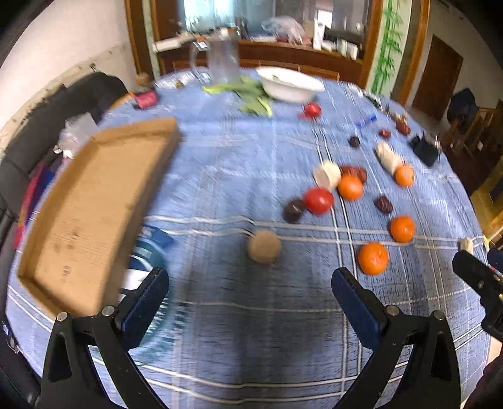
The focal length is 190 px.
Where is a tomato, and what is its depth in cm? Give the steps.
Location: (318, 199)
Endpoints: (308, 190), (328, 210)
Span in pixels = √((328 - 308)² + (210 - 190)²) = 28 px
Physical span ≈ 3.0 cm
Depth = focal length · physical span / span in pixels = 190 · 3.0 / 28 = 20.4 cm
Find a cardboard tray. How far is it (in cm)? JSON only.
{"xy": [84, 230], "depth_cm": 18.3}
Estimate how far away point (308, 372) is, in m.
0.114
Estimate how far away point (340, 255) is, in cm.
17.8
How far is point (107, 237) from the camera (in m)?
0.180
